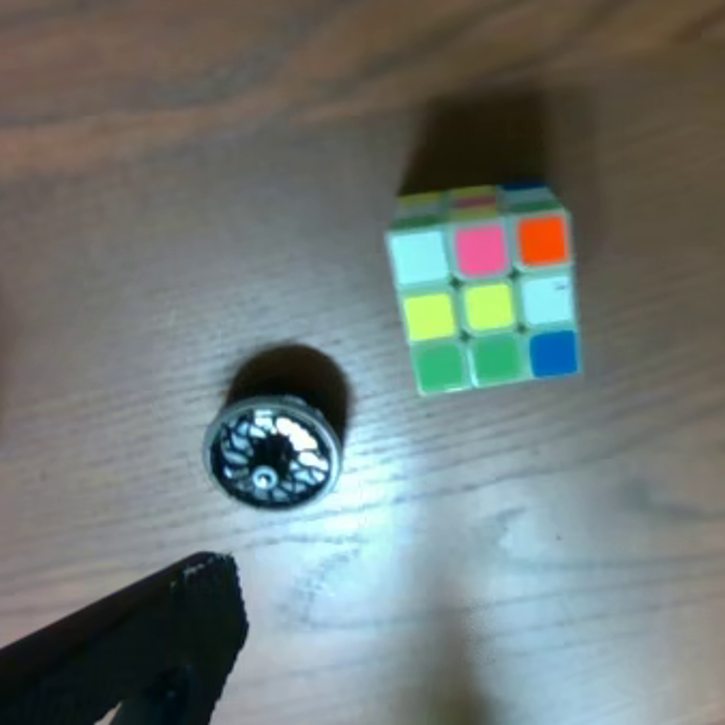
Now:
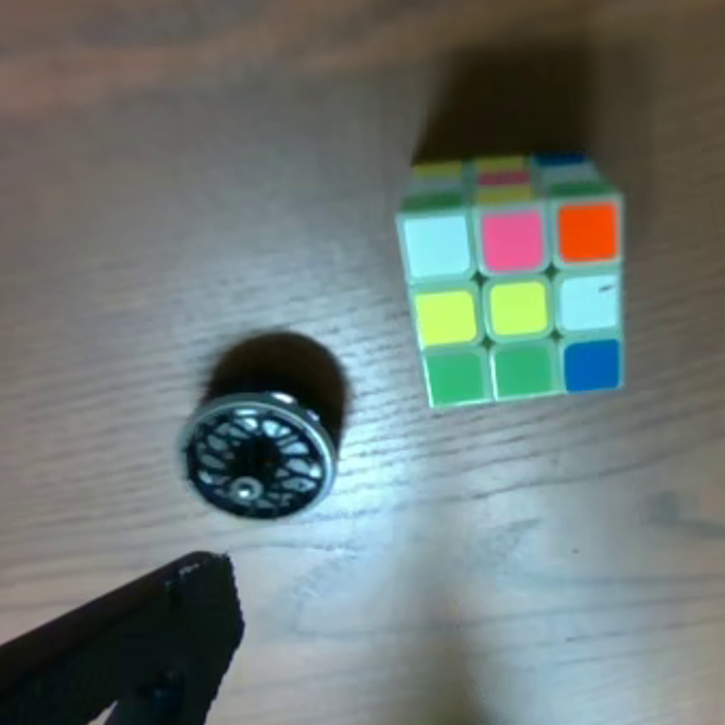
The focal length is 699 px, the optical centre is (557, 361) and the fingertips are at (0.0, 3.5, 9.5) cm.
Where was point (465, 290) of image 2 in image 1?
[445, 293]
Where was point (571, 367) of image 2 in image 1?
[536, 355]
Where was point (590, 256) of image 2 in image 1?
[546, 260]
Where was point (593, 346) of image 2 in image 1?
[553, 336]
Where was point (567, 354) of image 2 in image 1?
[532, 344]
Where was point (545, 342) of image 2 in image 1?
[514, 334]
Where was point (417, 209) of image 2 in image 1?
[402, 227]
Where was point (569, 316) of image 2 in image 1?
[532, 312]
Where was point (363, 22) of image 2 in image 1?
[353, 80]
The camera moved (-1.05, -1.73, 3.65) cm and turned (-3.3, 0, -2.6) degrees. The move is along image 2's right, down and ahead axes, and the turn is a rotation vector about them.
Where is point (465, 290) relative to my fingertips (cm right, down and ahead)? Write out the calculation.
Same point in image 1: (445, 293)
Lens distortion: small
With the camera's turn undone = (445, 293) rotated by (3.3, 0, 2.6) degrees = (448, 247)
Disparity in y = 247 - 290 = -43 px
Pixels from centre = 247 - 361 = -114 px
Depth = (focal length · move down - pixels from centre · move ahead) / disparity = (699 · (-1.73) - (-114) · 3.65) / (-43) = (-1209.27 - (-416.1)) / (-43) = -793.17 / (-43) = 18.4 cm
Right of the camera = (x - centre x) · depth / focal length = (465 - 557) · 18.4 / 699 = -2.4 cm
Down from the camera = (y - centre y) · depth / focal length = (290 - 361) · 18.4 / 699 = -1.9 cm
From the fingertips = (right, down, depth) - fingertips = (-2.4, -1.9, 18.4) - (0.0, 3.5, 9.5) = (-2.4, -5.4, 8.9) cm
Between the fingers? no
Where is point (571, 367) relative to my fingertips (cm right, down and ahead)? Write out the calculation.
Same point in image 1: (536, 355)
Lens distortion: small
With the camera's turn undone = (536, 355) rotated by (3.3, 0, 2.6) degrees = (537, 314)
Disparity in y = 314 - 367 = -53 px
Pixels from centre = 314 - 361 = -47 px
Depth = (focal length · move down - pixels from centre · move ahead) / disparity = (699 · (-1.73) - (-47) · 3.65) / (-53) = (-1209.27 - (-171.55)) / (-53) = -1037.72 / (-53) = 19.6 cm
Right of the camera = (x - centre x) · depth / focal length = (571 - 557) · 19.6 / 699 = 0.4 cm
Down from the camera = (y - centre y) · depth / focal length = (367 - 361) · 19.6 / 699 = 0.2 cm
From the fingertips = (right, down, depth) - fingertips = (0.4, 0.2, 19.6) - (0.0, 3.5, 9.5) = (0.4, -3.3, 10.1) cm
Between the fingers? no
